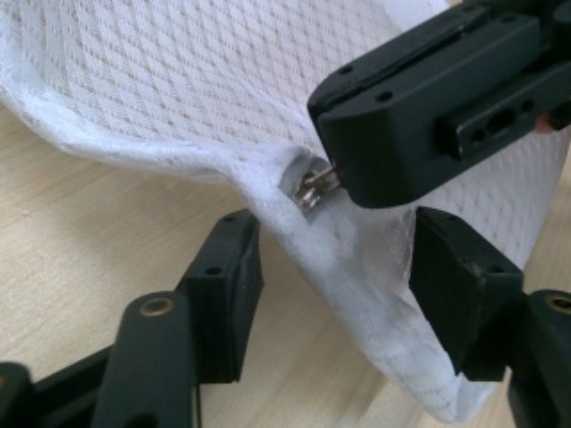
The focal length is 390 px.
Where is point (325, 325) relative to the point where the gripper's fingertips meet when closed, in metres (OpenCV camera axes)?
(0.000, 0.032, 0.023)

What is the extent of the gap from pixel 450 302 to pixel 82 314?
0.091 metres

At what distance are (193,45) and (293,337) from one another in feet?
0.358

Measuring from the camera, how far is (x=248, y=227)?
0.292ft

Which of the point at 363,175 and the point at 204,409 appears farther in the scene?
the point at 204,409

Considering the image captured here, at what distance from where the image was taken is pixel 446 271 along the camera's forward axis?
3.06 inches

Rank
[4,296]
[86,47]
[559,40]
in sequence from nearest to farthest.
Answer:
[559,40]
[4,296]
[86,47]

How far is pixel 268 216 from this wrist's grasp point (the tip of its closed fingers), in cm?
3.2

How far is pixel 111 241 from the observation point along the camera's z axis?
11.3cm

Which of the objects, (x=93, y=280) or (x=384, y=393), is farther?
(x=384, y=393)

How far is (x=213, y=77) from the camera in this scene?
0.142 m

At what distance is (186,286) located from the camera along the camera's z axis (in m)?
0.069

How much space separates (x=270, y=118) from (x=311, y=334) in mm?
80

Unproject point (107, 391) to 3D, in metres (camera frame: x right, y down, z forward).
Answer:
(-0.022, 0.022, 0.049)

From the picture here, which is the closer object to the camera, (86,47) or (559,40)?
(559,40)

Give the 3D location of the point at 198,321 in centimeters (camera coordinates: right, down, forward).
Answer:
(-1.5, 1.9, 6.9)

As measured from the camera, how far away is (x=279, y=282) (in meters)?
0.133

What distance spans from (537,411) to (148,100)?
5.03 inches

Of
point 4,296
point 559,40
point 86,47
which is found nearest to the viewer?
point 559,40

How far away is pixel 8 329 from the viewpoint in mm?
95

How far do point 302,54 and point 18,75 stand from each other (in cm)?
10.1

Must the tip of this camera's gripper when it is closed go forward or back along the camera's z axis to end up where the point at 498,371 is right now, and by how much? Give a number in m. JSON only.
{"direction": "back", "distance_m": 0.040}

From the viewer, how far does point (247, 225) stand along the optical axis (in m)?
0.089

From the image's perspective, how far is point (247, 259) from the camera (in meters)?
0.082

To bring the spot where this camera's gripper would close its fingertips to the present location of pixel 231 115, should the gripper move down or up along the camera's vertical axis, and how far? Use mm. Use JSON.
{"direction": "up", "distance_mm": 43}

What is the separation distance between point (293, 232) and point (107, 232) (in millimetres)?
58

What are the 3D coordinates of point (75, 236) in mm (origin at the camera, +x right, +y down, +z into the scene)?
(-58, 6, 109)
